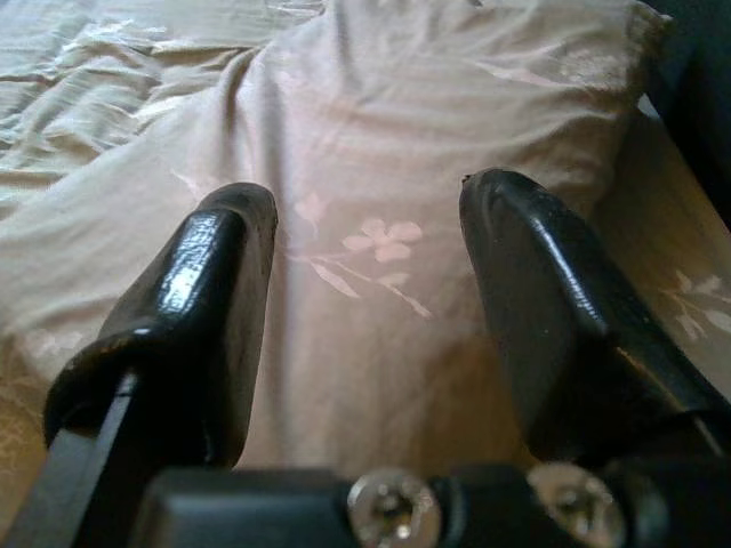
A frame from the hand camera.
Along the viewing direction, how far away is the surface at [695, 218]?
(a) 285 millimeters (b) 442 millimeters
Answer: b
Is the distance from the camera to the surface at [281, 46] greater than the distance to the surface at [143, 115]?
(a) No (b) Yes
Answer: a
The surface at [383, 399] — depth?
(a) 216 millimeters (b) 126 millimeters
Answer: a
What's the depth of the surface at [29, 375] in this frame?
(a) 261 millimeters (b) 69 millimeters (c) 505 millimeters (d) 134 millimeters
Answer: a
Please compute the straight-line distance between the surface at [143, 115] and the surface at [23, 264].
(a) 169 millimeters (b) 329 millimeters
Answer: b
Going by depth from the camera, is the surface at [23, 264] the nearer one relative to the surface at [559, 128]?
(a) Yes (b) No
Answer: a
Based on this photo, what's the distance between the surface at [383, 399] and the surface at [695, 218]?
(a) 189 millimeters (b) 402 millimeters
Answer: b
